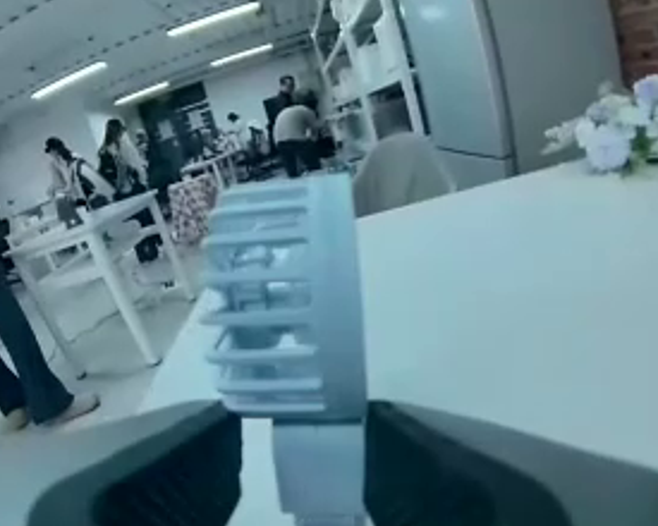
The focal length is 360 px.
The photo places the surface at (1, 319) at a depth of 51.7 in.
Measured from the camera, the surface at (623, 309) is 10.1 in away.
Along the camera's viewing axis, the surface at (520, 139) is 38.4 in out.
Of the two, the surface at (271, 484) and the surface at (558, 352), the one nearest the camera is the surface at (271, 484).
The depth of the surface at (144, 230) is 81.2 in.
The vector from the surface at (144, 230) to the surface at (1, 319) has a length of 38.1 in.
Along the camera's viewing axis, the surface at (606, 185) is 18.1 in out.
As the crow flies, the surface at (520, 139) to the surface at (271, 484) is 43.2 in.
